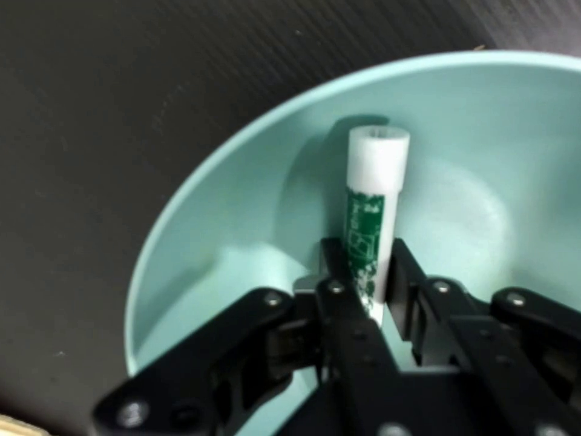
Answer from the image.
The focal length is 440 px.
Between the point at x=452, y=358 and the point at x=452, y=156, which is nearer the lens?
point at x=452, y=358
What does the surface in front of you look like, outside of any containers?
It is a dark brown, nearly black surface with a faint wood-like grain.
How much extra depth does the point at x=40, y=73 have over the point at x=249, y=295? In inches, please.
1.3
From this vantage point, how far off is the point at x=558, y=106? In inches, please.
5.1
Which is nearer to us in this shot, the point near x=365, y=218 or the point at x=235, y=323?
point at x=235, y=323
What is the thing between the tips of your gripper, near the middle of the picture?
A white cylinder with a green label
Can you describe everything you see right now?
My black gripper reaches up from the bottom of the view, with its fingers around a white cylindrical object that has a worn green label. Behind it is a pale teal bowl, which sits on a dark surface.
